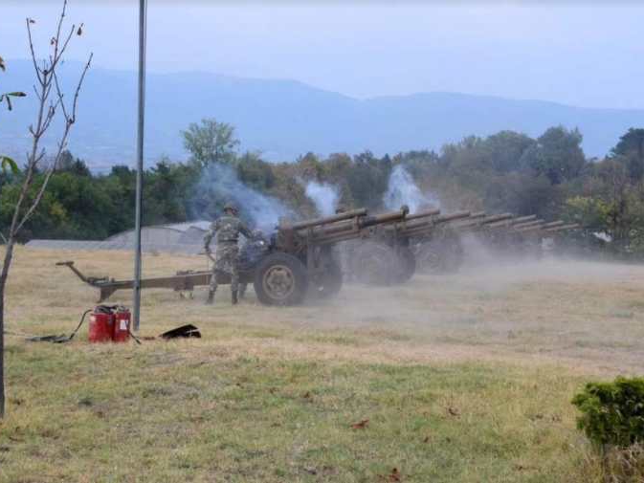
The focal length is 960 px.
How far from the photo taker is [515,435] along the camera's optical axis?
6.34 meters

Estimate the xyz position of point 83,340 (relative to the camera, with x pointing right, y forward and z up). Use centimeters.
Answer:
(-254, 1020, -106)

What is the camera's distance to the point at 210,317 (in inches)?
580

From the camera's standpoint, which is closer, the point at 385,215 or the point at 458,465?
the point at 458,465

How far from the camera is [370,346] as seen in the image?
11.1 m

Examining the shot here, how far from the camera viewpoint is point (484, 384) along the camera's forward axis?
26.1 ft

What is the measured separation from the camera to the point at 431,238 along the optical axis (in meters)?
24.5

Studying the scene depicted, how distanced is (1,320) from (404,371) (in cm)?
359

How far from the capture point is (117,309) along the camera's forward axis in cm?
1034

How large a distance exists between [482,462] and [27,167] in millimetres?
4114

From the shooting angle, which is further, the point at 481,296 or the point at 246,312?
the point at 481,296

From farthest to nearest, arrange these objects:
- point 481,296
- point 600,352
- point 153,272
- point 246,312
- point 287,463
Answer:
point 153,272 → point 481,296 → point 246,312 → point 600,352 → point 287,463

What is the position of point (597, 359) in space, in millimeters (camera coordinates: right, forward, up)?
(3180, 11027, -1358)

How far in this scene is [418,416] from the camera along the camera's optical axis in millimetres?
6930

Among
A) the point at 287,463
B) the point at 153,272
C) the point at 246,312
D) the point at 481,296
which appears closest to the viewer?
the point at 287,463

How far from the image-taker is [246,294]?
18.6m

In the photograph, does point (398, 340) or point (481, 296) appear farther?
point (481, 296)

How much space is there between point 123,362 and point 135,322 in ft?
8.91

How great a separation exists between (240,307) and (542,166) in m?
47.1

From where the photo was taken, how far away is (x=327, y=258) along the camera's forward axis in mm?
17781

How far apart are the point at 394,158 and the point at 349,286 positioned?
4381cm

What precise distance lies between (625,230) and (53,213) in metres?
25.3

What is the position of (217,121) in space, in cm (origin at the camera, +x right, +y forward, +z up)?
(-718, 6574, 823)
